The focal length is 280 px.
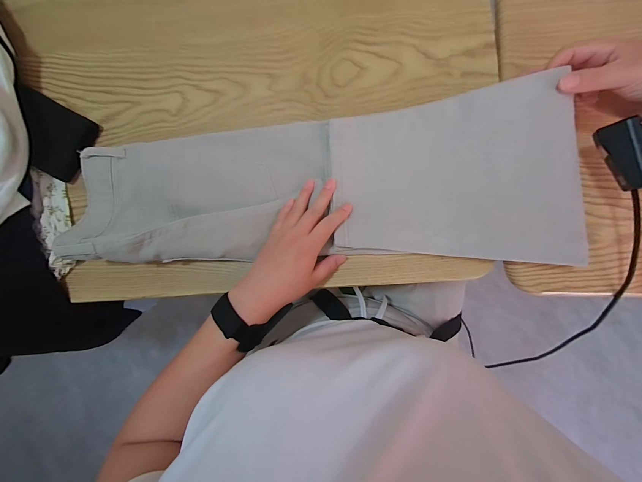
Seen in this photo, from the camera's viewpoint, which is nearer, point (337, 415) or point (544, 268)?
point (337, 415)

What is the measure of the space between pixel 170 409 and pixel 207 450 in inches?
4.66

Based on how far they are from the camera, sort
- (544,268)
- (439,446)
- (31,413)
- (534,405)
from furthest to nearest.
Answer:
(31,413) > (534,405) > (544,268) > (439,446)

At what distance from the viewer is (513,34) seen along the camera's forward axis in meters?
0.35

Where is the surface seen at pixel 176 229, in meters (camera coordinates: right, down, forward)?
(-0.166, -0.013, 0.320)

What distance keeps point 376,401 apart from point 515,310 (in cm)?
104.4

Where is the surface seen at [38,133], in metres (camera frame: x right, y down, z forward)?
(-0.389, -0.148, 0.382)

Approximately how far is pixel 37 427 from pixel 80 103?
5.281ft

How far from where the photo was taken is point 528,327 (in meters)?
1.00

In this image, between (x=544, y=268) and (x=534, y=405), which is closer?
(x=544, y=268)

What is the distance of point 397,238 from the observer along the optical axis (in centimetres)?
33.9

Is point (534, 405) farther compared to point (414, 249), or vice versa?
point (534, 405)

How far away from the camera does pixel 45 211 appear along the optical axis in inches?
15.05

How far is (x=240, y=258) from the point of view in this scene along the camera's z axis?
0.34 metres

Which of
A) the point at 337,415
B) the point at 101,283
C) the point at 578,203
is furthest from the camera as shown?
the point at 101,283

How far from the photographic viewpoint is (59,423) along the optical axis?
1216 mm

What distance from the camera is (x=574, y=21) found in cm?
34.8

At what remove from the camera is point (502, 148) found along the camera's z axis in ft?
1.00

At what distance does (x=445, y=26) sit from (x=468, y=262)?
1.004ft

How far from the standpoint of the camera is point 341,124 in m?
0.33

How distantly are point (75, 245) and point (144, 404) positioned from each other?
0.19 metres

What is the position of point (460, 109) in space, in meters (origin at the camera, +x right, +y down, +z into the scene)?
(0.155, -0.146, 0.309)

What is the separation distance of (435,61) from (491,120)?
12.1 centimetres
